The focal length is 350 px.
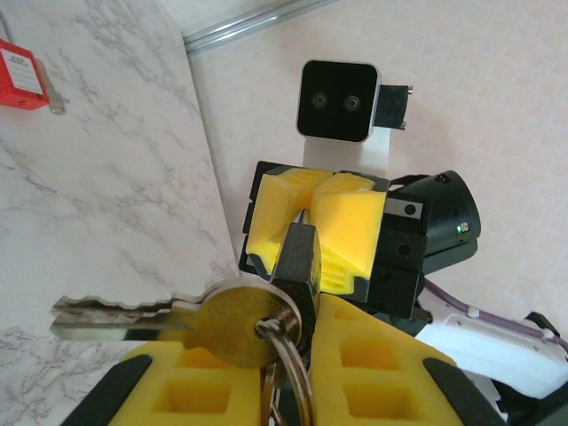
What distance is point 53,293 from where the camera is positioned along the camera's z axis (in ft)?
0.875

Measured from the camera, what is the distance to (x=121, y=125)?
436mm

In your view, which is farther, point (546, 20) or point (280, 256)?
point (546, 20)

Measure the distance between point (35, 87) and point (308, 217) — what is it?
0.941ft

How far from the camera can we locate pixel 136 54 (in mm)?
540

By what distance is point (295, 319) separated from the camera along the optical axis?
61 mm

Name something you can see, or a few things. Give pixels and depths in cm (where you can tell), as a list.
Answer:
- ring [296, 377]
- red padlock [20, 75]: 27.1 cm
- key [177, 315]: 5.5 cm

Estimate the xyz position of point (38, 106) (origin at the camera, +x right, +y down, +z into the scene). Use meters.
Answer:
(-0.208, -0.089, 0.293)

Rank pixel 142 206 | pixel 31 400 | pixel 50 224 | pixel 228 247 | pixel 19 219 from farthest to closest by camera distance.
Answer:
pixel 228 247
pixel 142 206
pixel 50 224
pixel 19 219
pixel 31 400

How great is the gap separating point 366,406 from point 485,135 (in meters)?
0.797

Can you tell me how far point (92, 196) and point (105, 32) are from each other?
26.1 cm

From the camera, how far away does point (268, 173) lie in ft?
0.479

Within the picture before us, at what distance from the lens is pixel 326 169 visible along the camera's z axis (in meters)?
0.206

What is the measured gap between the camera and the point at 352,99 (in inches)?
7.32

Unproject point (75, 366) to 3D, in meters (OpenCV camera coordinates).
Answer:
(-0.161, 0.121, 0.267)

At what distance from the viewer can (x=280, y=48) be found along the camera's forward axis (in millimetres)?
823

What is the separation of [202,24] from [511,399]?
0.905m
